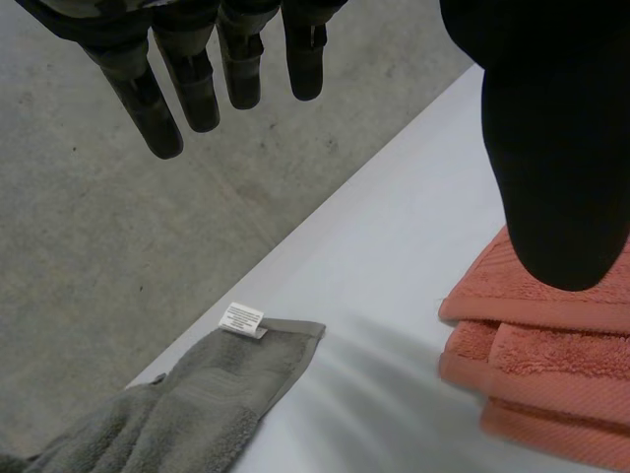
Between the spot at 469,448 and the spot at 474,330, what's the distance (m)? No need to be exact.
about 0.07 m
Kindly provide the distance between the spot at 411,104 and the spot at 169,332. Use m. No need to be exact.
about 0.65 m
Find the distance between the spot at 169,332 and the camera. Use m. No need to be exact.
about 0.63 m
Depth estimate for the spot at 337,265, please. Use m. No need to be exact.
about 0.45 m
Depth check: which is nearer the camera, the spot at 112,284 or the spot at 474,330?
the spot at 474,330
